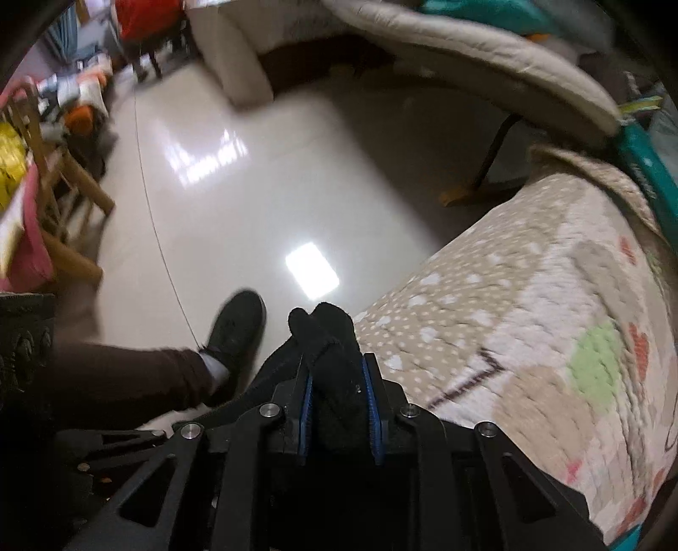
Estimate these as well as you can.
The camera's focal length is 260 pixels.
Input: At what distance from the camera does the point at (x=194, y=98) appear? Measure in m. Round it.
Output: It's 0.78 metres away.
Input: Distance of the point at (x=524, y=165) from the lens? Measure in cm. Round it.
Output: The point at (x=524, y=165) sits about 60 centimetres away.
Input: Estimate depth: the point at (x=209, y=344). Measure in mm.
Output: The depth is 419 millimetres.
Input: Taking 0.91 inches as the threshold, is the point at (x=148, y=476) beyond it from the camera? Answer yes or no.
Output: Yes
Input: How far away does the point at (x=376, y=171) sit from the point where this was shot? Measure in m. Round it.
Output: 0.59 metres or so.
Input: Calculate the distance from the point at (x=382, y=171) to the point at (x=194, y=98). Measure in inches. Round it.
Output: Around 37 inches.
